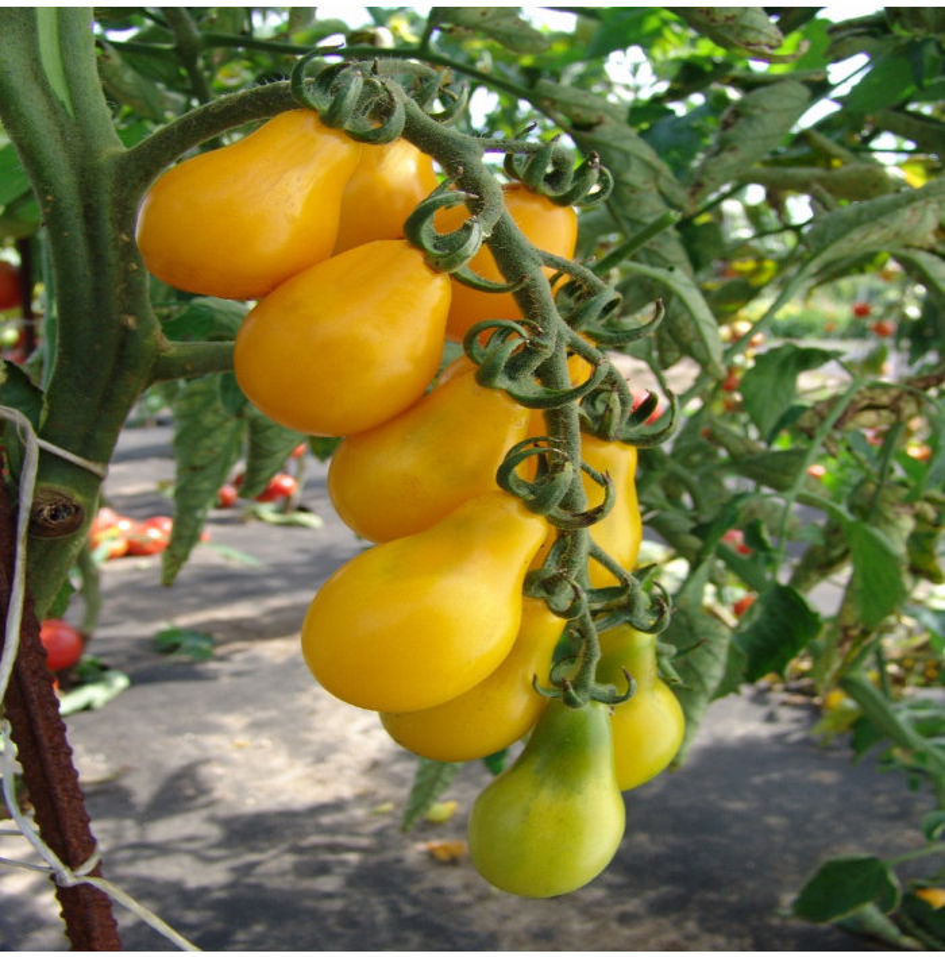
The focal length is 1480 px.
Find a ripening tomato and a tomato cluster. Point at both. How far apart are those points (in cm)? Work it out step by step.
Ripening tomato: pixel (424, 608), depth ≈ 23.6 cm
Tomato cluster: pixel (424, 483), depth ≈ 24.9 cm
Difference in the image plane ≈ 2.0 cm
Depth difference = 24.9 − 23.6 = 1.3 cm
Distance = √(difference in the image plane² + depth difference²) = √(2.0² + 1.3²) = 2.4 cm
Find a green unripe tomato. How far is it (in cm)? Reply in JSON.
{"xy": [551, 807], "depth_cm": 25.4}
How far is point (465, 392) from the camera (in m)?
0.249
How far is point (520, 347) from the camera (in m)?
0.237
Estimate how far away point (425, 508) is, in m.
0.251
